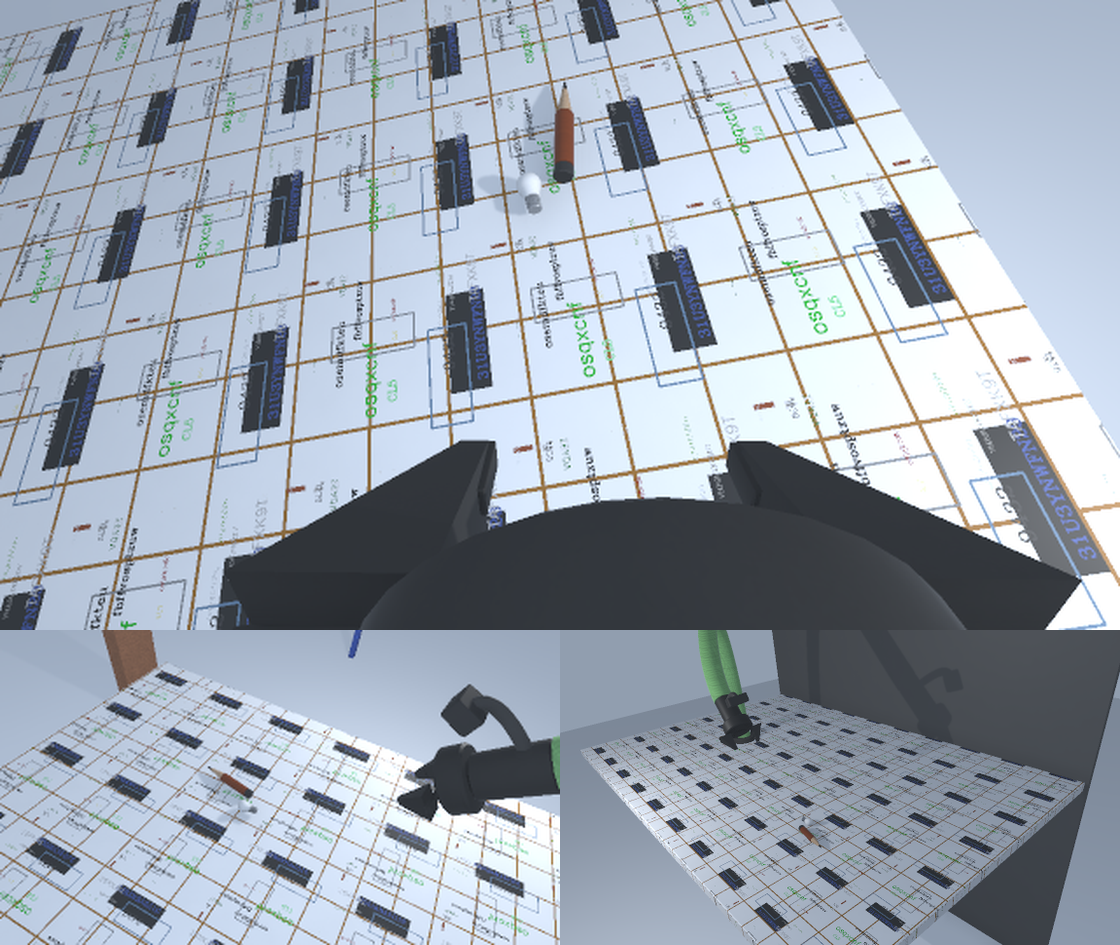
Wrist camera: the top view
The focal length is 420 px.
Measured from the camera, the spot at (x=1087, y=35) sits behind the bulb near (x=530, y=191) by 98.3 cm.
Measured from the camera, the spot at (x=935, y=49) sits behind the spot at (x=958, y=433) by 111.8 cm.
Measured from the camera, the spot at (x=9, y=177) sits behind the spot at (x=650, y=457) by 17.8 cm.
